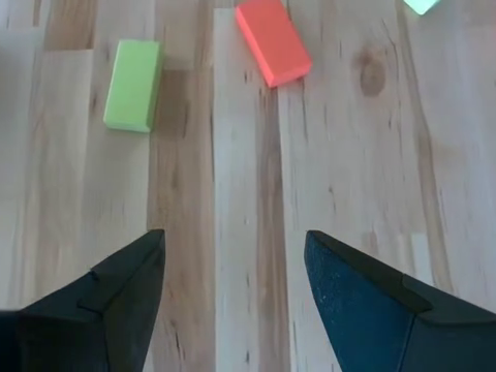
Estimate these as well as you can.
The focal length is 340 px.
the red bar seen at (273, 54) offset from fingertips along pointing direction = 0.141 meters
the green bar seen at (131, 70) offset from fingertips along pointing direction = 0.139 meters
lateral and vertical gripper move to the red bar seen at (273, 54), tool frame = 0.031 meters to the right, then 0.064 meters up
